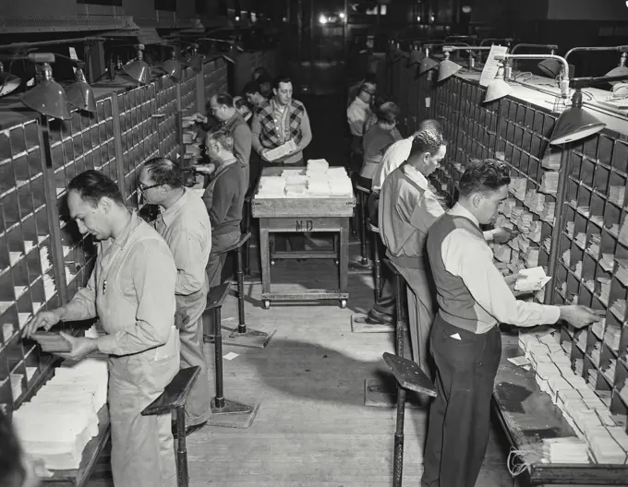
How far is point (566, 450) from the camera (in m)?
3.31
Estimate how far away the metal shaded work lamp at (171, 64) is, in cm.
740.2
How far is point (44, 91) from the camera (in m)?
3.59
